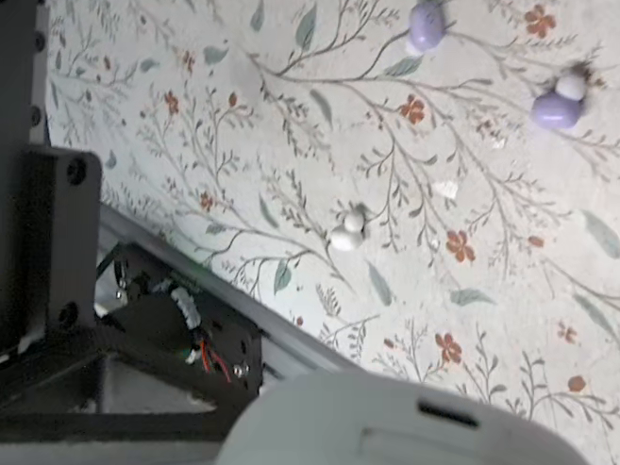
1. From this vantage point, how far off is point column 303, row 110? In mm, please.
403 millimeters
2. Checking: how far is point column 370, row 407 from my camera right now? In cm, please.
8.4 centimeters
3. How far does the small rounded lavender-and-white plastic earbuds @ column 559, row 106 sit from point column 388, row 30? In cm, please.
11.1 centimeters
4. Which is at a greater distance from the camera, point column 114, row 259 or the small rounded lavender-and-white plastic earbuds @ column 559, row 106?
point column 114, row 259
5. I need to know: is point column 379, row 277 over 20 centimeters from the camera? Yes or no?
yes
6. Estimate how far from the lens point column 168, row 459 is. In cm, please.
15.5 centimeters
